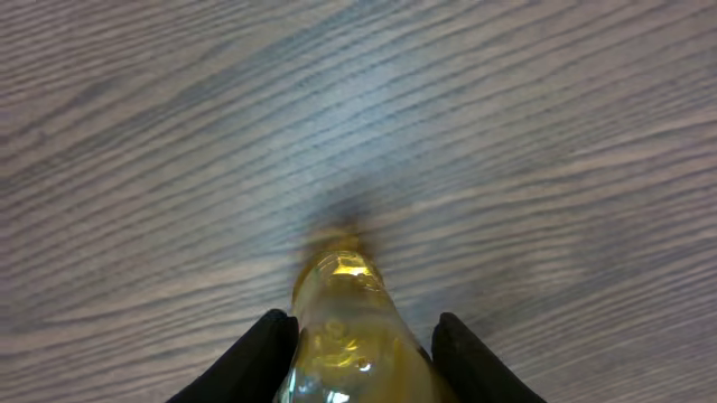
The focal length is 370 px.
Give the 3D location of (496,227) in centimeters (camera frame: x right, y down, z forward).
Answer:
(7.9, 1.4, 20.9)

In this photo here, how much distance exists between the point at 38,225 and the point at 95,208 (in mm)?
34

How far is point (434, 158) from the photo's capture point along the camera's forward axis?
207 millimetres

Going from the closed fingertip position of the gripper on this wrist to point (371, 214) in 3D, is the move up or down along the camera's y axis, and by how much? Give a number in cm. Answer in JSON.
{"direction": "up", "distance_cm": 2.7}

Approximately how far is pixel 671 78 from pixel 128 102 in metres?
0.311

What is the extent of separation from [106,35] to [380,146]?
16.6cm

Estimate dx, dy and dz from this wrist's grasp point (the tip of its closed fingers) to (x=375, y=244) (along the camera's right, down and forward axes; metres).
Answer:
(0.010, -0.010, 0.114)

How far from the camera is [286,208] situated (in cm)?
20.8

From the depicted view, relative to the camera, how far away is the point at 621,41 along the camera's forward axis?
0.675 feet

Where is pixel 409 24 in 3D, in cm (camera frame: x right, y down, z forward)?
(2.8, -10.1, 20.4)

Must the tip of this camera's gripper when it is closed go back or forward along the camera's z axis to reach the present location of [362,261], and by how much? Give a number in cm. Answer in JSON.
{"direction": "forward", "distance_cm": 10.3}

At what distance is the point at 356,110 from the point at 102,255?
0.168 meters

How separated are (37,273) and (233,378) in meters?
0.220

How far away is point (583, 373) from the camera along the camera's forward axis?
0.213 meters

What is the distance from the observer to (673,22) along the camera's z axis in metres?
0.206

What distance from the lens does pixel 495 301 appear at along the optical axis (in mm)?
211

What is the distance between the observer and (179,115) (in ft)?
0.672

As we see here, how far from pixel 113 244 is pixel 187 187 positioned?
0.178 feet

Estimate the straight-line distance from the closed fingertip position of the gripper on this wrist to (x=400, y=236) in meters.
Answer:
0.117

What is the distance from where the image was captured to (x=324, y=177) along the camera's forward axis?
0.207m

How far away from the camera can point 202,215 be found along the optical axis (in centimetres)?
20.7

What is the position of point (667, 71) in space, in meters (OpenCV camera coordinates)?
(0.176, -0.076, 0.207)
